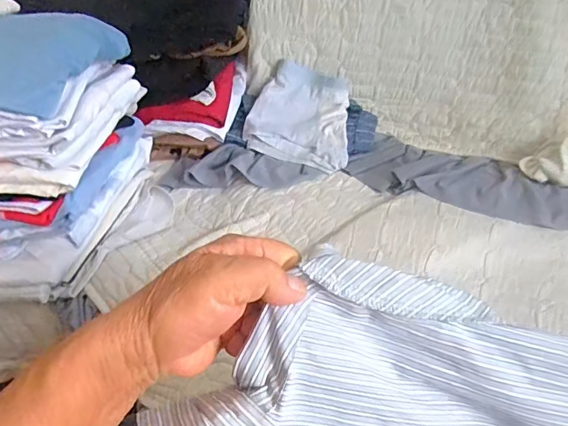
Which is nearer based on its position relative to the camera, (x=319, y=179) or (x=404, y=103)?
(x=319, y=179)

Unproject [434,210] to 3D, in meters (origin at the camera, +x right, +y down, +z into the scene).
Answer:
(0.219, -0.003, 0.683)

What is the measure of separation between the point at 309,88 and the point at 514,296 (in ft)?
1.658

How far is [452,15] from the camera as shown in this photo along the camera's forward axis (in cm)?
81.1

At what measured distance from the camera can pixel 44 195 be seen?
58.6 cm

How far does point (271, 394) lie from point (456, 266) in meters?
0.442

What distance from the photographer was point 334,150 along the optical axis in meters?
0.808

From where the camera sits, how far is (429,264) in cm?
62.6

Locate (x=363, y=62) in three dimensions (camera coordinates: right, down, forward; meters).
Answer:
(0.147, -0.278, 0.864)

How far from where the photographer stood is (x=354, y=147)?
81.5 centimetres

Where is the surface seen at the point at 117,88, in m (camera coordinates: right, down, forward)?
(-0.231, -0.172, 0.650)

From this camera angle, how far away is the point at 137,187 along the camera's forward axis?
78.3 centimetres

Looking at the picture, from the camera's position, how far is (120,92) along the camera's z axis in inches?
25.90

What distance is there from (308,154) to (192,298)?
0.598 m

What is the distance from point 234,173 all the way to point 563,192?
0.502 m

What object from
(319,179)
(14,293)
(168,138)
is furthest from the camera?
(168,138)

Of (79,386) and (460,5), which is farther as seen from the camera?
(460,5)

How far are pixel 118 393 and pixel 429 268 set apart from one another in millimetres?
472

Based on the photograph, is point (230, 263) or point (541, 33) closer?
point (230, 263)

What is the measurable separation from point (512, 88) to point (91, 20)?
68.7 cm

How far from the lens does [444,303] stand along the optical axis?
26.8cm

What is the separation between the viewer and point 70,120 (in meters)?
0.559

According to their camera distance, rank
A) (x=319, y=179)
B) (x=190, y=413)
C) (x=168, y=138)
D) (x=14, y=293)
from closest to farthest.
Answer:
1. (x=190, y=413)
2. (x=14, y=293)
3. (x=319, y=179)
4. (x=168, y=138)
